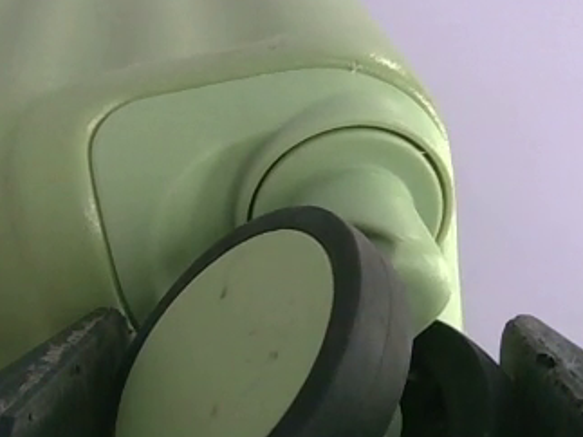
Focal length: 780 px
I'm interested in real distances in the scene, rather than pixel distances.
point-to-point distance point (x=74, y=372)–point (x=186, y=85) ... 6.9 cm
more remote of point (x=80, y=297) and point (x=74, y=372) ... point (x=80, y=297)
point (x=186, y=85) camera depth ... 16.2 cm
viewer distance to point (x=314, y=92) ... 16.6 cm
camera range to point (x=475, y=293) ... 73.8 cm
d(point (x=22, y=407), point (x=80, y=297)) ... 6.5 cm
point (x=125, y=260) minus point (x=22, y=407) depth ... 6.4 cm
